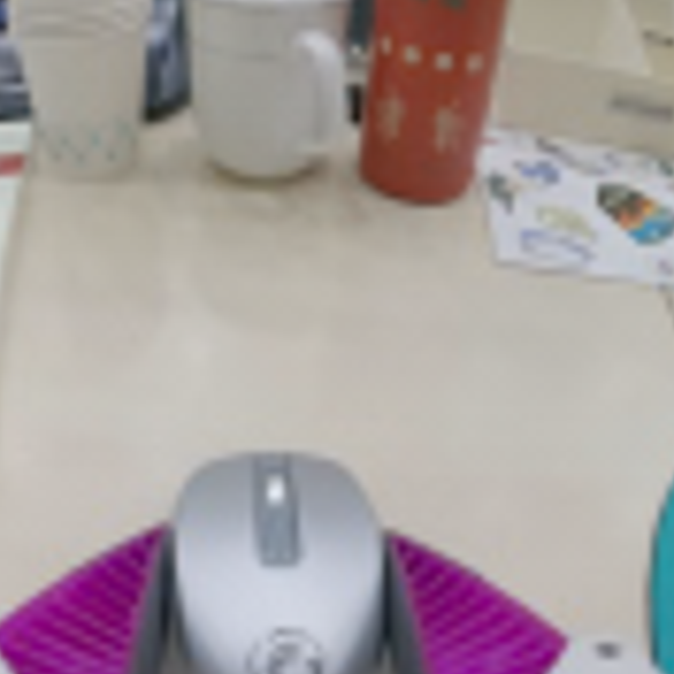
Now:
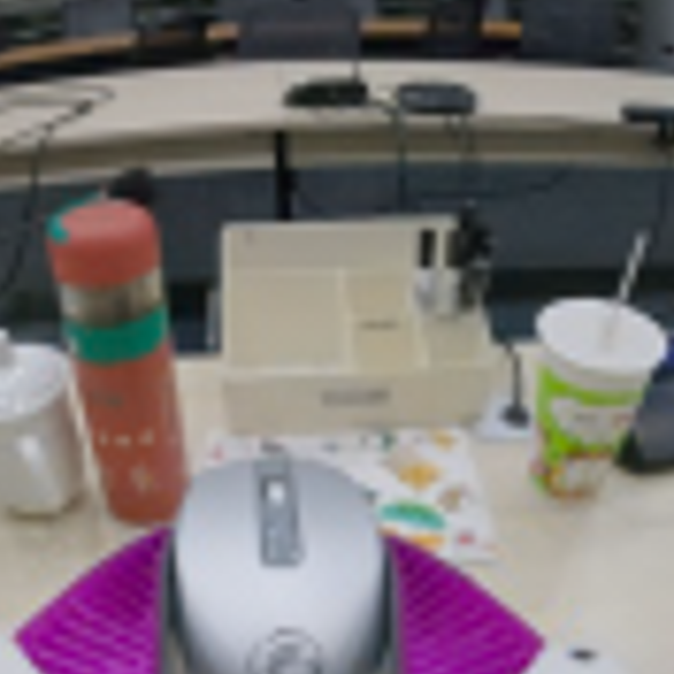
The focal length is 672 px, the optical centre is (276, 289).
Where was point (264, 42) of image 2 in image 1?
out of view
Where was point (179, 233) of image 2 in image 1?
hidden
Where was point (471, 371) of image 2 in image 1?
out of view
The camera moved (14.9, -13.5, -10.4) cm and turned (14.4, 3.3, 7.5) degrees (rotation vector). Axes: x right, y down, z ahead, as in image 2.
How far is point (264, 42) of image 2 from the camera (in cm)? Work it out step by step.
Same point in image 1: out of view, so can't triangulate
Depth ≈ 251.7 cm
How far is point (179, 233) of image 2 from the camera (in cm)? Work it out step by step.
Same point in image 1: hidden, so can't triangulate
Depth ≈ 212.2 cm
